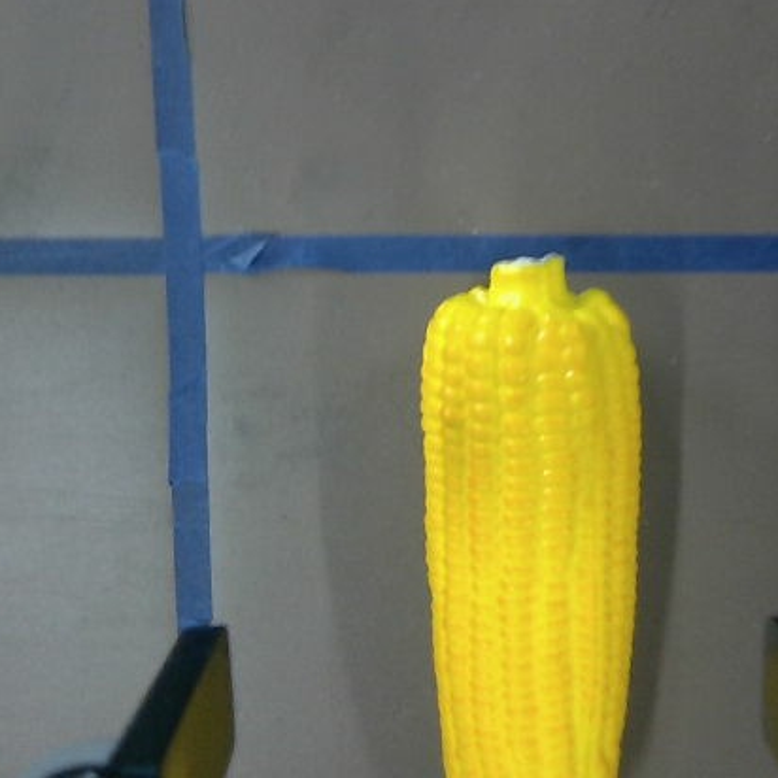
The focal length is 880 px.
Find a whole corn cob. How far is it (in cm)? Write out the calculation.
Pixel: (529, 363)
Edge pixels: (425, 517), (637, 517)
Apparent span = 637 - 425 = 212 px
Real span: about 4.9 cm
Distance from the camera = focal length * real span / apparent span = 880 * 4.9 / 212 = 20.3 cm
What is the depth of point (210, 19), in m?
0.220
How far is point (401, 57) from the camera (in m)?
0.221
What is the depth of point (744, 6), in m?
0.217
